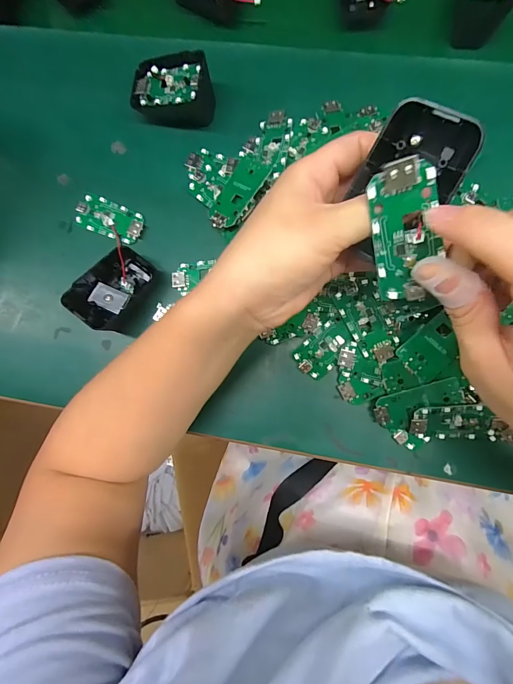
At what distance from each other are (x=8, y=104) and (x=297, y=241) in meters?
0.365

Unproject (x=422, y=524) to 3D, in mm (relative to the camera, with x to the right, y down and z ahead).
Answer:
(143, 157, 301)

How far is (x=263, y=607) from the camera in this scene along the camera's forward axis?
175mm

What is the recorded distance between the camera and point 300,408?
1.172 feet

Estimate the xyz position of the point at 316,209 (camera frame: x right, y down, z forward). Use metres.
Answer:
(0.028, -0.061, 0.162)

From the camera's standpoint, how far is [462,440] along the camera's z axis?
271 millimetres

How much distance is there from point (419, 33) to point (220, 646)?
494 millimetres

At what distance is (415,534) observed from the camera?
0.963 feet

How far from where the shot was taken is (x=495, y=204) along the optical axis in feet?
0.897

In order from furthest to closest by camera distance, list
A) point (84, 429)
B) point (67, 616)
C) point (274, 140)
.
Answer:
point (274, 140) > point (84, 429) > point (67, 616)

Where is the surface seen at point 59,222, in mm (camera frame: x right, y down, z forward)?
(-181, -110, 320)

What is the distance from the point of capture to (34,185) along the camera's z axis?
1.058 ft

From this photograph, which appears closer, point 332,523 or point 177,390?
point 177,390

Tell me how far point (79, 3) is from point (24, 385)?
0.369 metres

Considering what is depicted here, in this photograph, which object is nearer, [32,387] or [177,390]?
[177,390]

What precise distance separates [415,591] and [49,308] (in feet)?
1.110

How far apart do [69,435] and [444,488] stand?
1.045 feet

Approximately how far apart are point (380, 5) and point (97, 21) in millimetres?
269

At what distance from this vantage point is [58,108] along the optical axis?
1.102 ft

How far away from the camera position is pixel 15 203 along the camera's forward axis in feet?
1.068

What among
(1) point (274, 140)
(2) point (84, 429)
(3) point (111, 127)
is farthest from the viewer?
(3) point (111, 127)

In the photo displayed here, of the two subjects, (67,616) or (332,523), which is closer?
(67,616)

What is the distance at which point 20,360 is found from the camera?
12.41 inches
